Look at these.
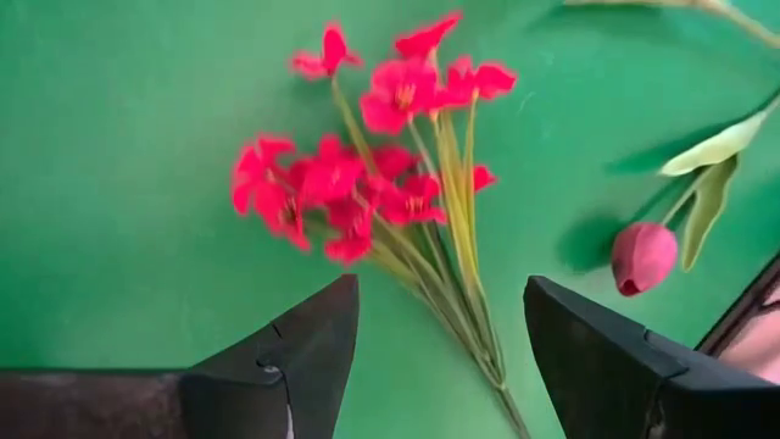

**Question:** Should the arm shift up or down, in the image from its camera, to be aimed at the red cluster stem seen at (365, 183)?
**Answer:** up

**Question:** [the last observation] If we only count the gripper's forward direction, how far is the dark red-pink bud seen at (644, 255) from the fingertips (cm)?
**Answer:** 11.0 cm

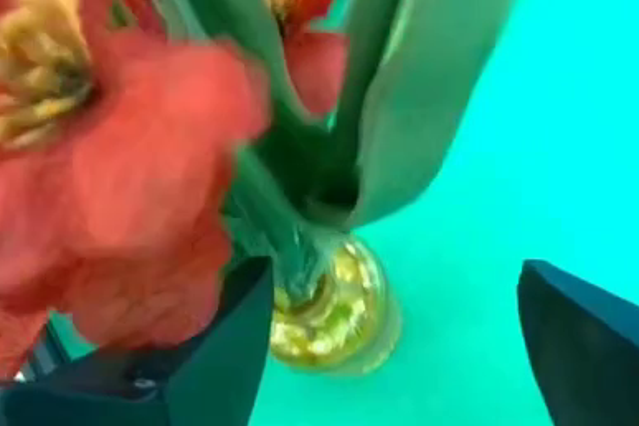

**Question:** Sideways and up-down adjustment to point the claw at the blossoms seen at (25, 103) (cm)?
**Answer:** 4.8 cm left, 4.3 cm up

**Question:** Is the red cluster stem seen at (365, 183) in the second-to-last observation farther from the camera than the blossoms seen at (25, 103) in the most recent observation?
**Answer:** yes

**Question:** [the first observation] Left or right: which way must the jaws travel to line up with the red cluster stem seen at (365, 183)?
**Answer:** left

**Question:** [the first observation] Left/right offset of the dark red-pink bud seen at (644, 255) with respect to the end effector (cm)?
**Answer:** 13.4 cm right

